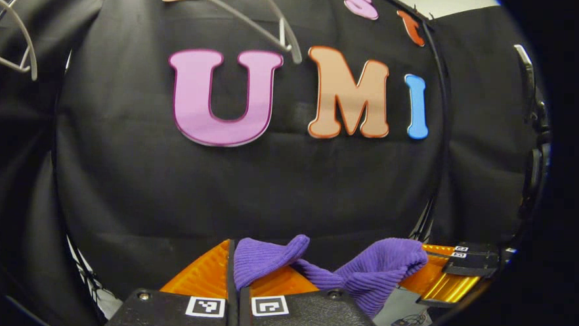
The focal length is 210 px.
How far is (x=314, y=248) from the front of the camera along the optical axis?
629 millimetres

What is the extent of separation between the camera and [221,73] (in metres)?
0.455

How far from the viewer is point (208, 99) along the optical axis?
0.451m

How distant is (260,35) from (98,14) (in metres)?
0.525

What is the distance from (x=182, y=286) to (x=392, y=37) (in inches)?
36.83

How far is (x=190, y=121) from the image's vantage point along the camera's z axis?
1.463ft

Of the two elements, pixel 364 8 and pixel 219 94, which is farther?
pixel 364 8

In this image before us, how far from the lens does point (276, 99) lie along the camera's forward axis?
501mm

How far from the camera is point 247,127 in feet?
1.618

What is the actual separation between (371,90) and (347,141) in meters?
0.195

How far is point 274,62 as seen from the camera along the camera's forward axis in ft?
1.582

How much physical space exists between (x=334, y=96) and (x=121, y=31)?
642mm

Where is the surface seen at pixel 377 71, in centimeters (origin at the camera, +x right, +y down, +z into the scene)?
(30.2, -31.0, 57.4)

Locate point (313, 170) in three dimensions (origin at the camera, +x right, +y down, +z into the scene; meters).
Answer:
(0.066, 0.024, 0.571)

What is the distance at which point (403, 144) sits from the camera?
66.4 centimetres

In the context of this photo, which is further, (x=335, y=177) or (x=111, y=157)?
(x=335, y=177)
